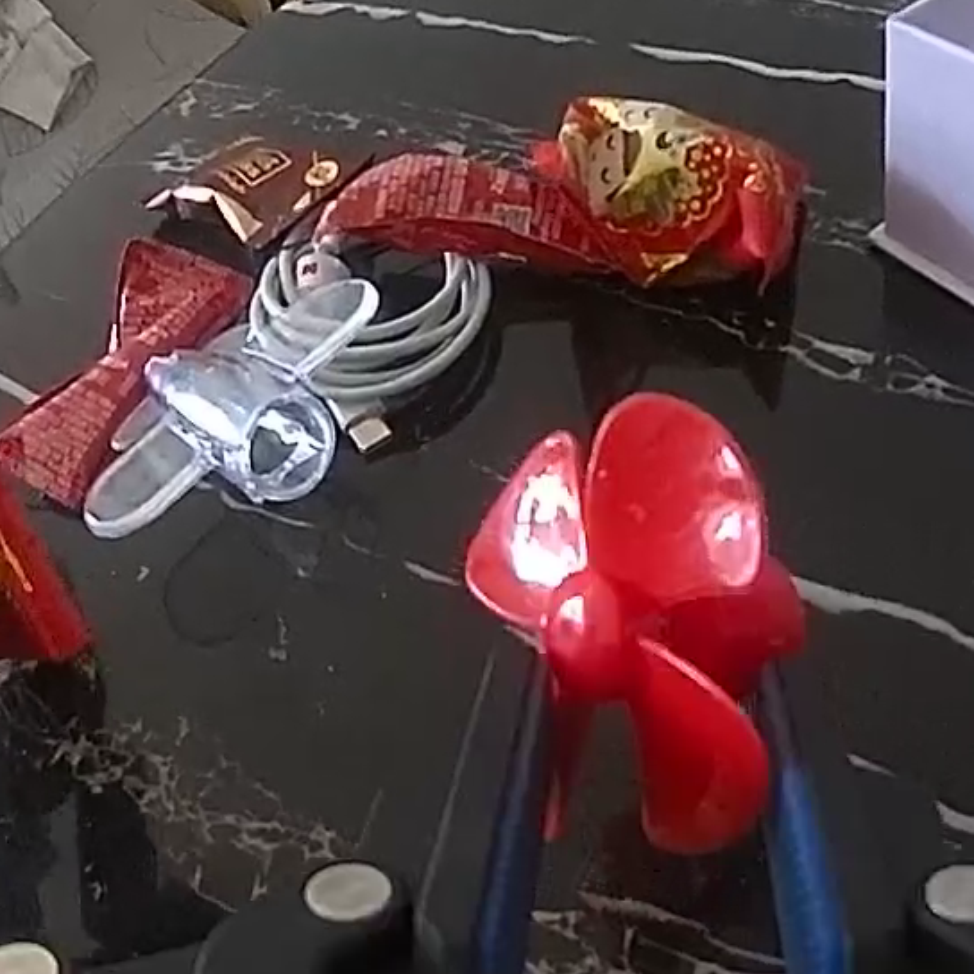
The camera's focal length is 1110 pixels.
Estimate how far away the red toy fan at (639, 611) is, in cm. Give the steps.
Physical size ≈ 4.5 cm
Endpoints: (590, 457), (716, 847)
Size in pixels = √((716 − 590)² + (847 − 457)²) = 410 px
Distance from the camera = focal length × physical size ÷ size in pixels = 1110 × 4.5 ÷ 410 = 12.2 cm
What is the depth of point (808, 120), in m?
0.287
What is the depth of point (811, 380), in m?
0.226
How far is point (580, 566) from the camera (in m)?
0.121
